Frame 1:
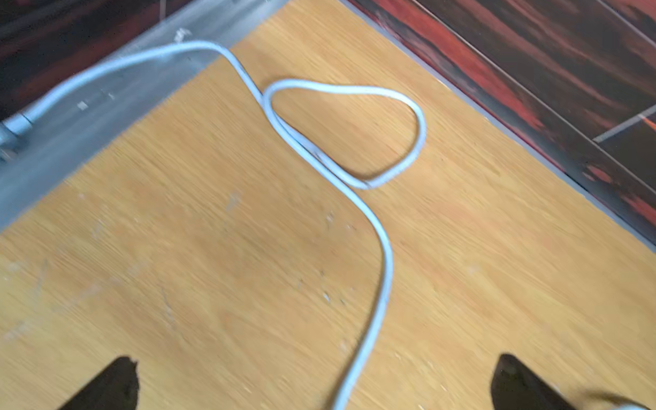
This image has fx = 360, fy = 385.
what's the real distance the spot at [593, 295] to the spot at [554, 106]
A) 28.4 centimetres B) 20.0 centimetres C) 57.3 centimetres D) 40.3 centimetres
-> B
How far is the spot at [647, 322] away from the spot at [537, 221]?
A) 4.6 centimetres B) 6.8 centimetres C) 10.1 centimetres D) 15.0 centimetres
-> D
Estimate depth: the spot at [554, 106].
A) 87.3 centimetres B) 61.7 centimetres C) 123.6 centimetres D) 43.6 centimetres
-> D
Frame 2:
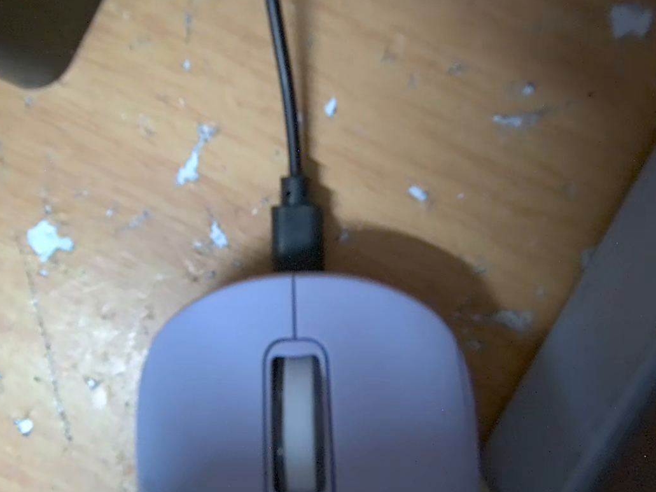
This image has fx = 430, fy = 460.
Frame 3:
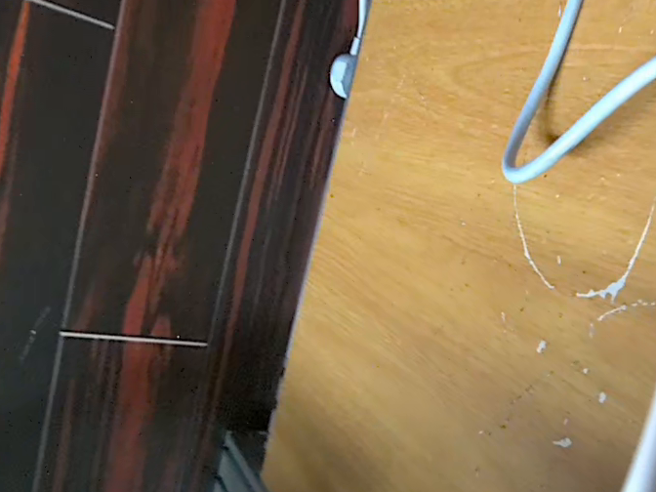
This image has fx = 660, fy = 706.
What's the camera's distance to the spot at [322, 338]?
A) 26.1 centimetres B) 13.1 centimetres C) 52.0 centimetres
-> C
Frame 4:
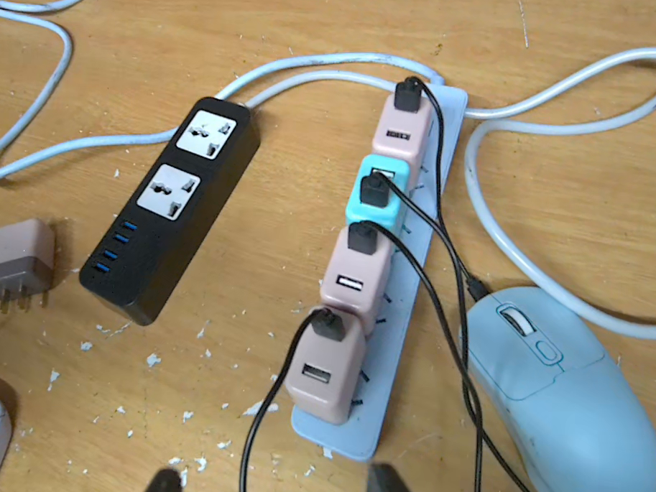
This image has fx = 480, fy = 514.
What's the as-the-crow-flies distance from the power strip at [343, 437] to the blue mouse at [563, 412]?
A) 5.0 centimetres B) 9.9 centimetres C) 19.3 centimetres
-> B
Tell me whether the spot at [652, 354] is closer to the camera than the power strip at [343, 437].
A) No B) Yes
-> A
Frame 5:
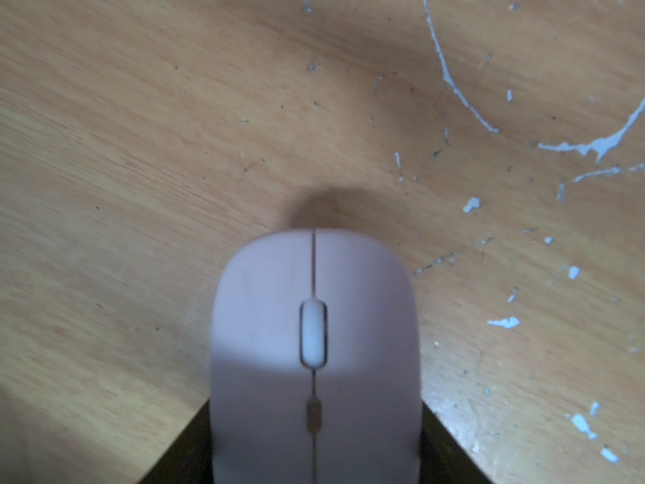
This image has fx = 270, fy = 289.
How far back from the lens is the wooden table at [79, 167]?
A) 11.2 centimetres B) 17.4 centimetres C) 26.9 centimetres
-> A
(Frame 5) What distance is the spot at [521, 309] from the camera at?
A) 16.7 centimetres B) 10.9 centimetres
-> B
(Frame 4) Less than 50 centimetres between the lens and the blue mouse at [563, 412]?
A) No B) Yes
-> B
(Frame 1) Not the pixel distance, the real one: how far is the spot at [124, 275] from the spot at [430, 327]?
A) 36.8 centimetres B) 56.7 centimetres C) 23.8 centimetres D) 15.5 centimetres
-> C
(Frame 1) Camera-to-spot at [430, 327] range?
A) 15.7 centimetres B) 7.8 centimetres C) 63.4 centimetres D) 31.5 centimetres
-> D
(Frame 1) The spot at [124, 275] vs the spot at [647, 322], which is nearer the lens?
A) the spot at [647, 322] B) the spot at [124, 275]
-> B
